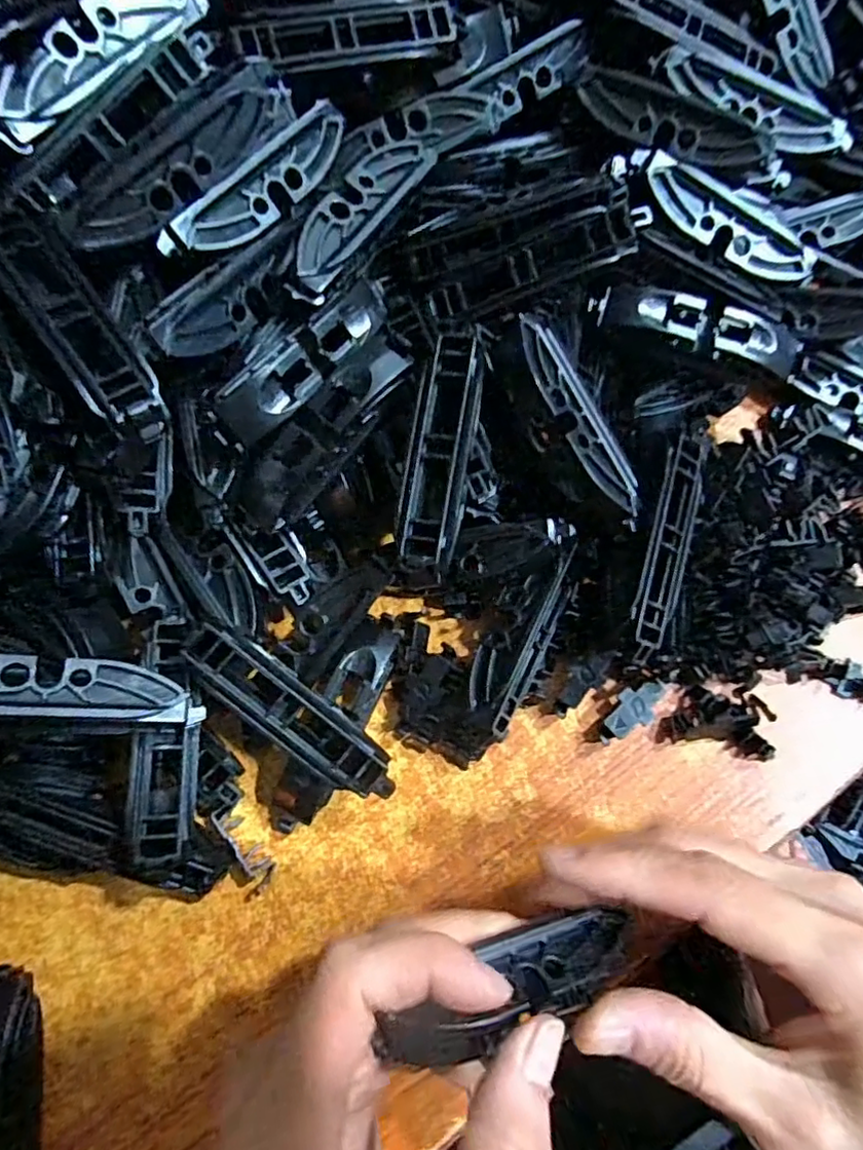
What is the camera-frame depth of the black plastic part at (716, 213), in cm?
23.2
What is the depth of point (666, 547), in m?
0.212
